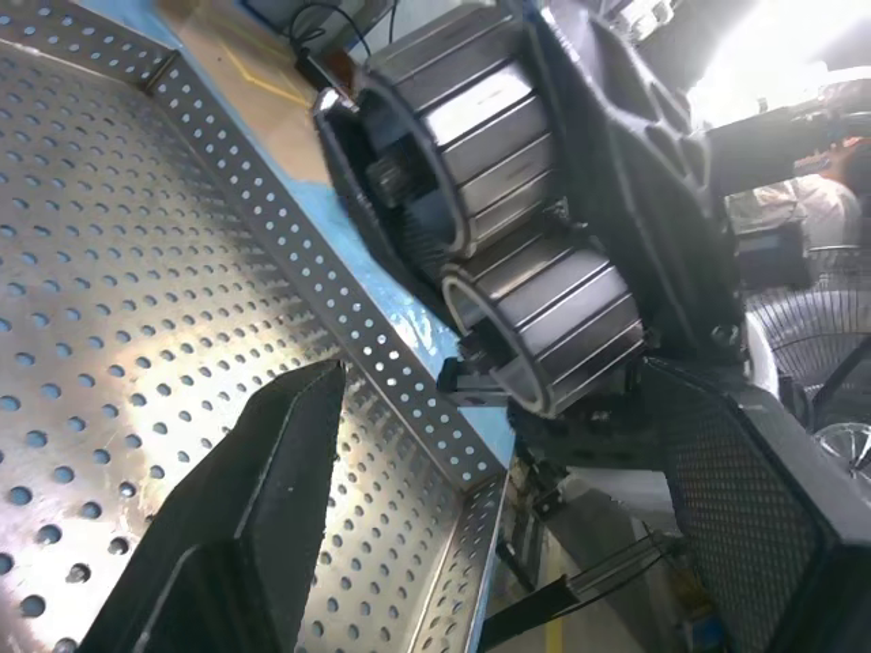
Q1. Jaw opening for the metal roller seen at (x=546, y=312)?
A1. 0.028 m

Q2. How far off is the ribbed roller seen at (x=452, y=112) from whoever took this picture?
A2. 0.074 m

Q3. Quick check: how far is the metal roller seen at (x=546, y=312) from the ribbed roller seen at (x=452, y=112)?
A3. 0.035 m

